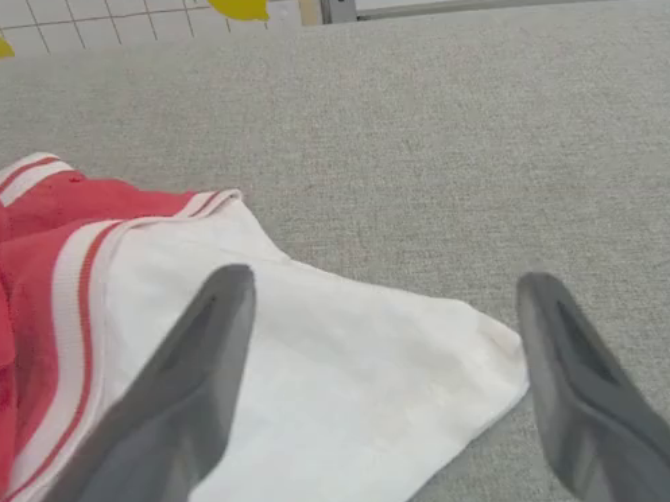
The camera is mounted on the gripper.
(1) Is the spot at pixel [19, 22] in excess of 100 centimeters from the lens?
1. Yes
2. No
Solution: 2.
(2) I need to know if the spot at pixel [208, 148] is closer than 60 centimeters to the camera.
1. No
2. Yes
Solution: 2.
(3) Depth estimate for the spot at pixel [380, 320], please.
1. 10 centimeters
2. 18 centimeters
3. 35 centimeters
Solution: 2.
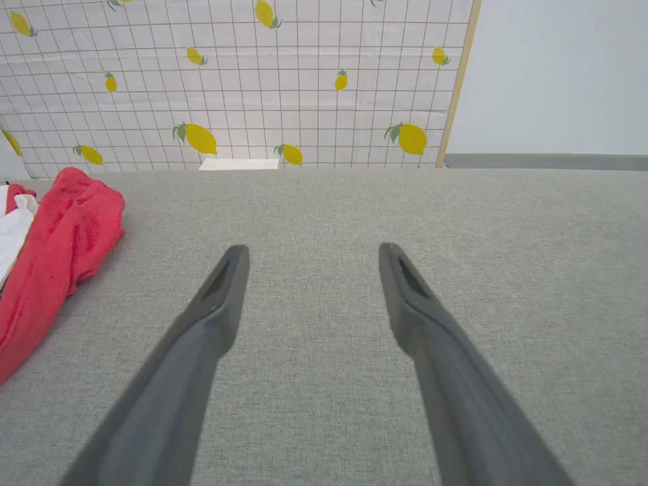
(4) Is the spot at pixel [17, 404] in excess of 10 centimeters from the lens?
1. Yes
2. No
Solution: 1.
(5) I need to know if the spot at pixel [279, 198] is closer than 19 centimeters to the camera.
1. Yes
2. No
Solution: 2.
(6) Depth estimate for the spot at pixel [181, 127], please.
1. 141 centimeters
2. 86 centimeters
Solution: 2.
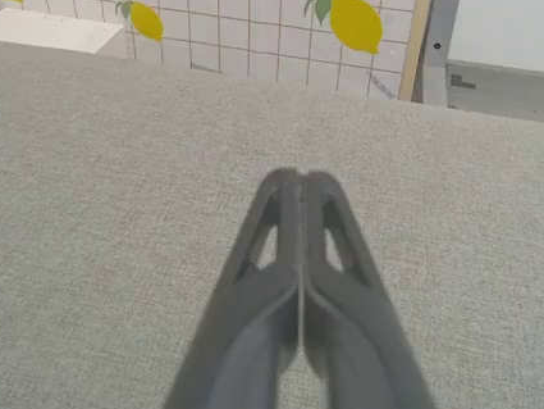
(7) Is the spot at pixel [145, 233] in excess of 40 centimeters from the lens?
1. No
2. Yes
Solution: 1.
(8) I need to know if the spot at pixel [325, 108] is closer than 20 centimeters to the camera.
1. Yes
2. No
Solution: 2.
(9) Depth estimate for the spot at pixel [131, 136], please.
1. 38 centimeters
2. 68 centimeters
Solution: 1.
